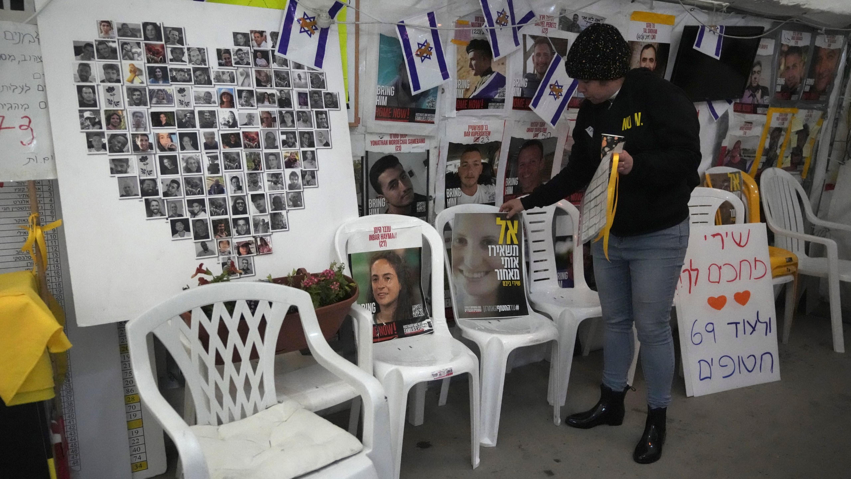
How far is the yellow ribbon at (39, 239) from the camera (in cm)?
175.0
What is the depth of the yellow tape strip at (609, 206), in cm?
196.1
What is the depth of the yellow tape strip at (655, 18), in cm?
328.3
